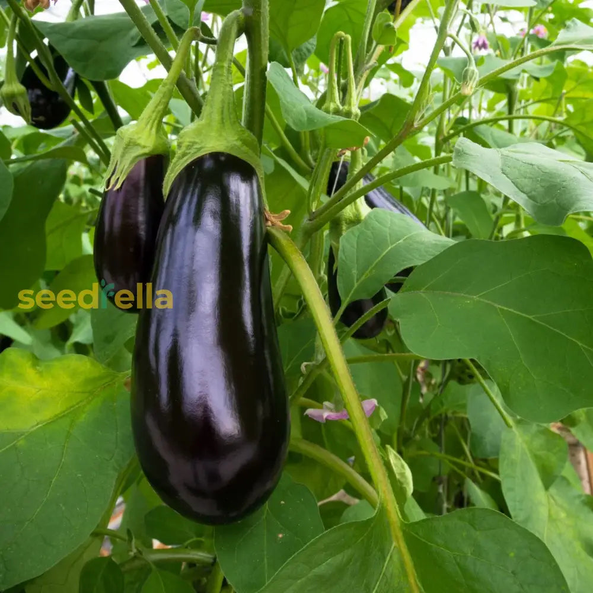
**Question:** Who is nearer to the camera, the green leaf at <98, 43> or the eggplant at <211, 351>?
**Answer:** The eggplant.

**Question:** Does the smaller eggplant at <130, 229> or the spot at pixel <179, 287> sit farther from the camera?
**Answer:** The smaller eggplant at <130, 229>.

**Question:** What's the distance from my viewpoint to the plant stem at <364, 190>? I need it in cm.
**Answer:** 50.1 centimetres.

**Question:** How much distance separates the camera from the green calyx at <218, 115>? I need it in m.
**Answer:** 0.476 metres.

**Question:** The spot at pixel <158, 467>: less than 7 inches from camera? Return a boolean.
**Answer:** False

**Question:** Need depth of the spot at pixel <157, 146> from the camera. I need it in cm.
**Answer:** 50.4 centimetres.

